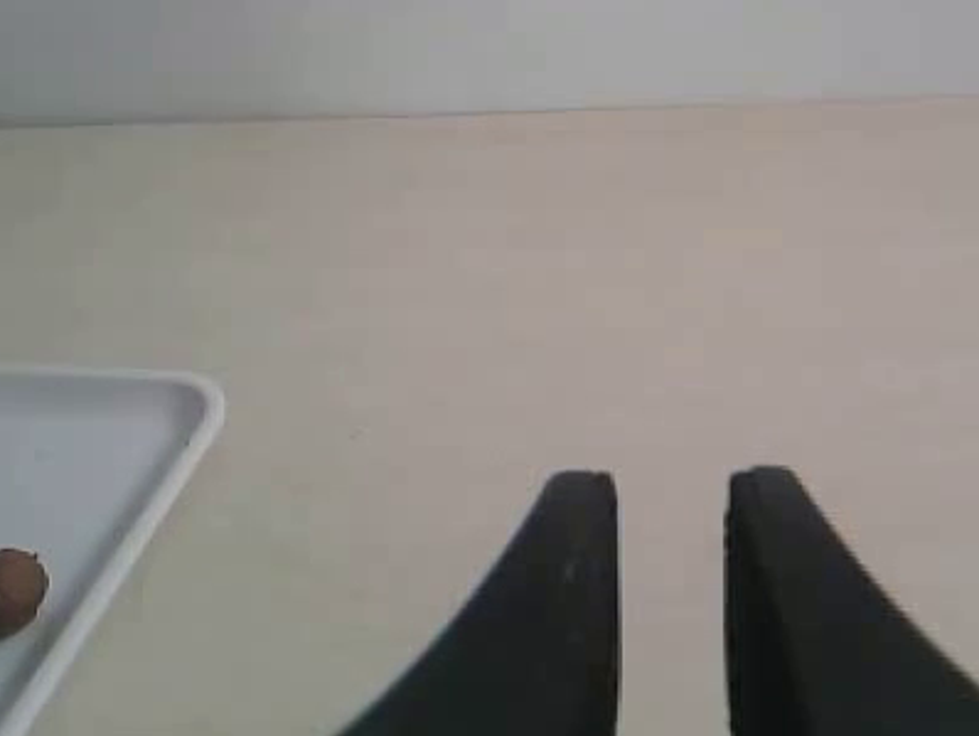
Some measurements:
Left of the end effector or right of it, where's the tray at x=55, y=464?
left

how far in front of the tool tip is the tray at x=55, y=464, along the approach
274 mm

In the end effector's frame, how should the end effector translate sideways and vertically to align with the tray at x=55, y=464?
left by 211 mm / down by 156 mm

